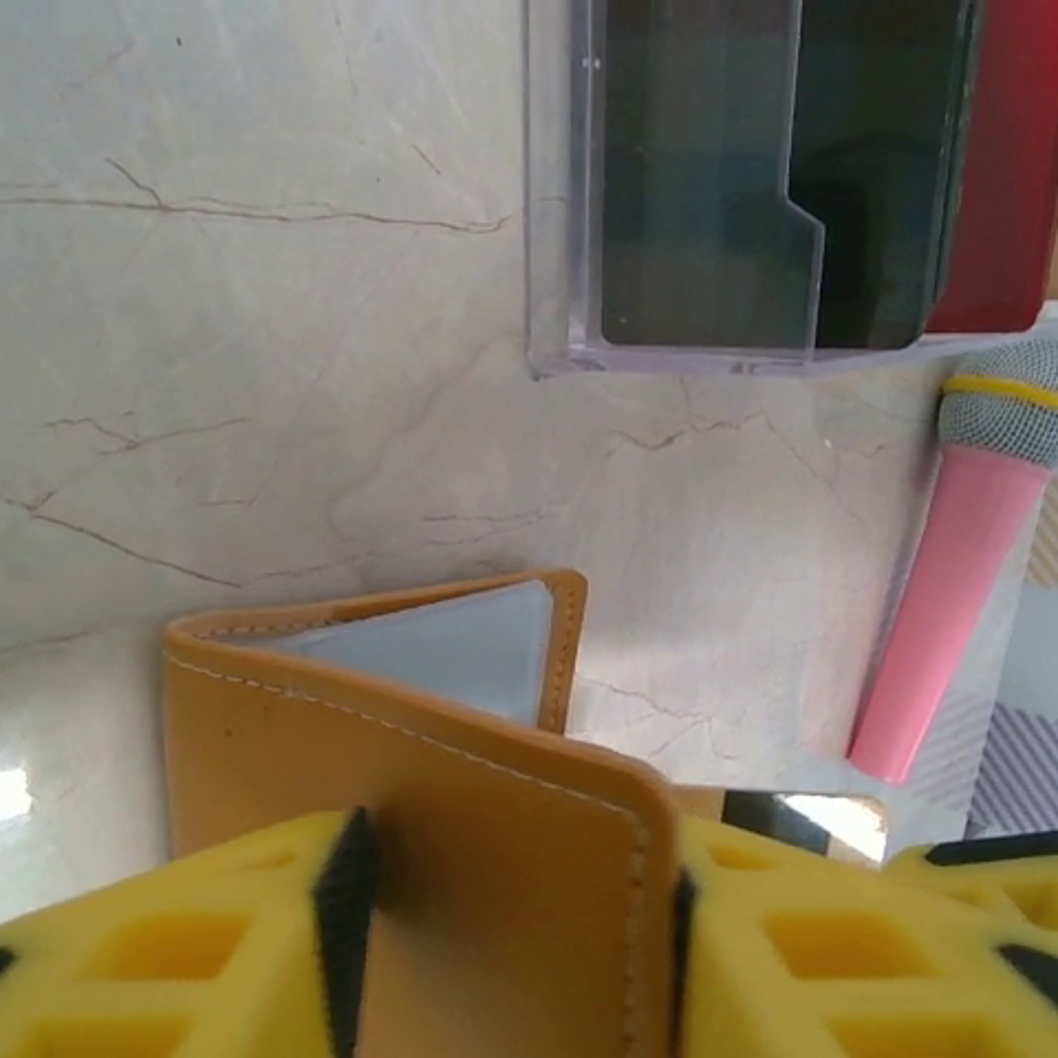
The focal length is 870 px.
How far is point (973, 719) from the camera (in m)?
0.51
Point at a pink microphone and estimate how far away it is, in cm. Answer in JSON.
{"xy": [1019, 413], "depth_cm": 30.6}
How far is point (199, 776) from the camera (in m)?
0.11
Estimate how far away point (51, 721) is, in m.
0.11
